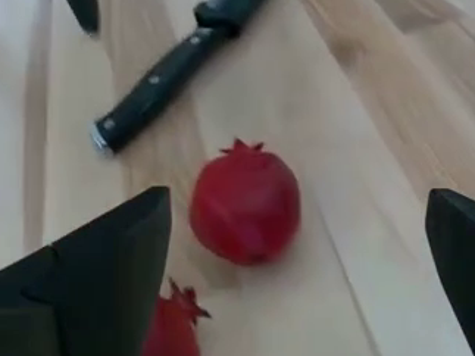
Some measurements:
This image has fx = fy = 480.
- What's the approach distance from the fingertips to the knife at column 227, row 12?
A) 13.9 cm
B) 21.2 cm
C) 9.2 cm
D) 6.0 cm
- B
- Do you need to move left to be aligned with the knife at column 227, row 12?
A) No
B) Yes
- B
